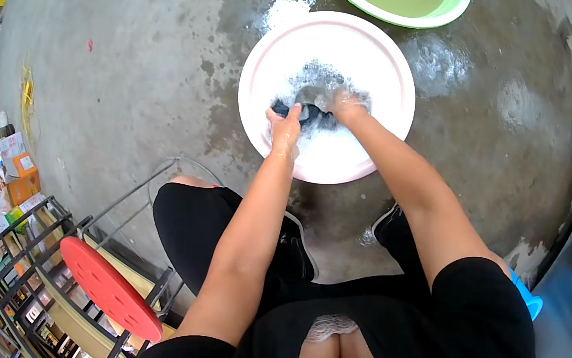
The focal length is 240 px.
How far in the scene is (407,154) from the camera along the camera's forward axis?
34.2cm

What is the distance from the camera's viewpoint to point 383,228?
2.024 feet

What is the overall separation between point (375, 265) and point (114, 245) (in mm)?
1229

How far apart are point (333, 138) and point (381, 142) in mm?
136

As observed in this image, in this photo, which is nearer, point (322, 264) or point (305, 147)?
point (305, 147)

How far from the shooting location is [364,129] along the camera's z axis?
0.422 m

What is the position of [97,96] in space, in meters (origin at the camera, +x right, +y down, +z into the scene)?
(-0.753, -0.313, 0.679)

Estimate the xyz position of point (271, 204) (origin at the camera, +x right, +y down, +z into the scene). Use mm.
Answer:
(-23, 40, 375)

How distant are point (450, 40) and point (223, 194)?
0.659 meters

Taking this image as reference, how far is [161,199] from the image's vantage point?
15.79 inches

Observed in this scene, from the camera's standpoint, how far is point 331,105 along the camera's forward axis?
1.567 feet

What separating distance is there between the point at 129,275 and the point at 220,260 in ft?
2.548

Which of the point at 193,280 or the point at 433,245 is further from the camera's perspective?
the point at 193,280

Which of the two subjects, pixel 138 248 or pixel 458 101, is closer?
pixel 458 101

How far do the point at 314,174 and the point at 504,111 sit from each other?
0.597m

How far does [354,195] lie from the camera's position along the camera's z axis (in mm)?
642

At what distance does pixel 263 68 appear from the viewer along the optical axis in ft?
1.478

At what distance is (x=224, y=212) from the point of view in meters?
0.417

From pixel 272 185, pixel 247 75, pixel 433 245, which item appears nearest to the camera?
pixel 433 245

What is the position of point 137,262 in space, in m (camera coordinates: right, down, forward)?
(-0.755, 0.420, 0.984)

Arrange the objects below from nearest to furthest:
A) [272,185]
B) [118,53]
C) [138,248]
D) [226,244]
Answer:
1. [226,244]
2. [272,185]
3. [118,53]
4. [138,248]

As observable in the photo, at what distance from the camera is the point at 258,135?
49.3cm

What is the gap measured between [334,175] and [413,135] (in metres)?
0.250
